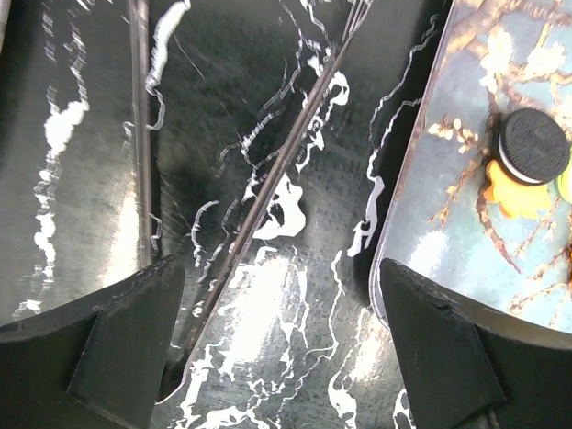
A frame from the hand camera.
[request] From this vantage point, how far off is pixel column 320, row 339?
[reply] 9.1 in
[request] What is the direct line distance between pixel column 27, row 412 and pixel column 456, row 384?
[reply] 3.5 in
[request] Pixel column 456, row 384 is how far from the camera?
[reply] 3.2 in
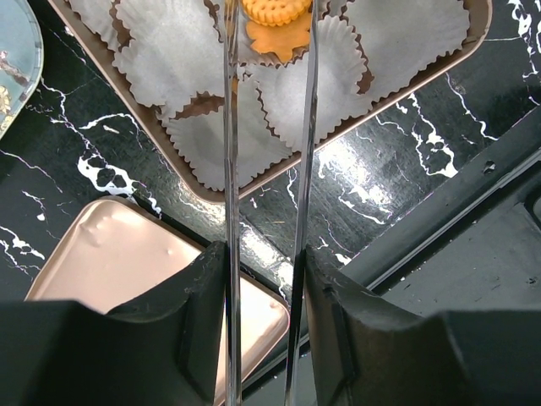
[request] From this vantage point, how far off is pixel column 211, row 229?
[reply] 10.1 in
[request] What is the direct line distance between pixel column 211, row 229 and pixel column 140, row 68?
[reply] 4.8 in
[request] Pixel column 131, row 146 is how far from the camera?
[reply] 9.3 in
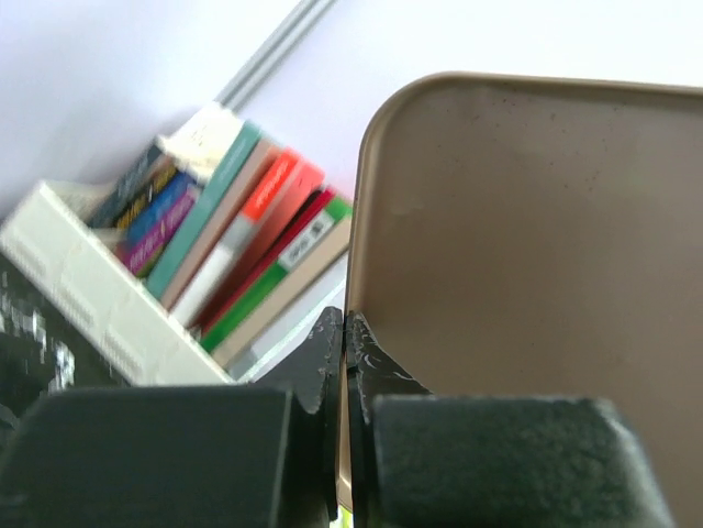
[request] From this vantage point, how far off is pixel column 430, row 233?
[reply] 5.1 in
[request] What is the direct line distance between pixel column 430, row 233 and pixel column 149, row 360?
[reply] 17.9 in
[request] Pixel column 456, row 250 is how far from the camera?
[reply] 5.2 in
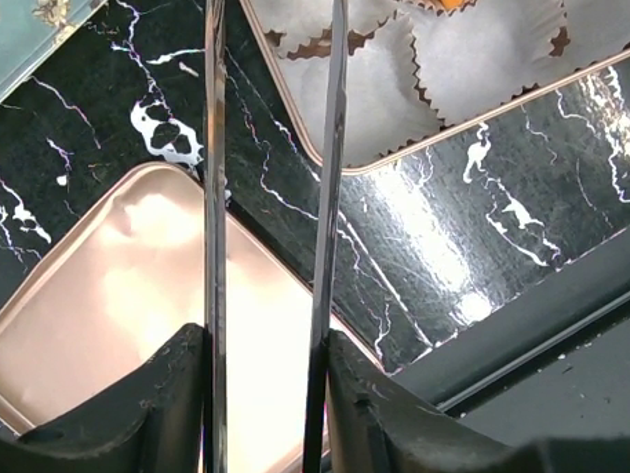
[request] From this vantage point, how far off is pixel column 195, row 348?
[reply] 4.7 in
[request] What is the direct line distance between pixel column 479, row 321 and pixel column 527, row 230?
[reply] 2.2 in
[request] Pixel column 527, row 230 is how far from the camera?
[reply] 11.5 in
